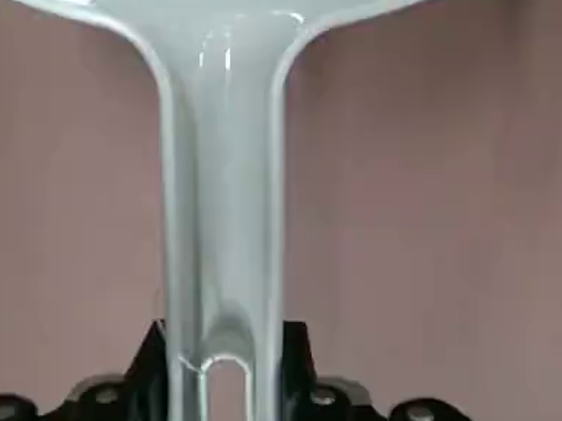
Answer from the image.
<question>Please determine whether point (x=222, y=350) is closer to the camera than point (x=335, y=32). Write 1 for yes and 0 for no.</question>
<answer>1</answer>
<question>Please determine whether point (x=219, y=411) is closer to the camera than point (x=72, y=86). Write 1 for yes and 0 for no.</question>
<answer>1</answer>
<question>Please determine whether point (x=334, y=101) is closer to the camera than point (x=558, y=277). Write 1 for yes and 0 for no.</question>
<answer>1</answer>
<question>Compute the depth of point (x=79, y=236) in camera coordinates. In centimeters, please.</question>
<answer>31.9</answer>
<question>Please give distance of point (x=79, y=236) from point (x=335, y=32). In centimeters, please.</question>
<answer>18.0</answer>
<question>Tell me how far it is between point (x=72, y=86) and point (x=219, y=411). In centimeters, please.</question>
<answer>20.0</answer>
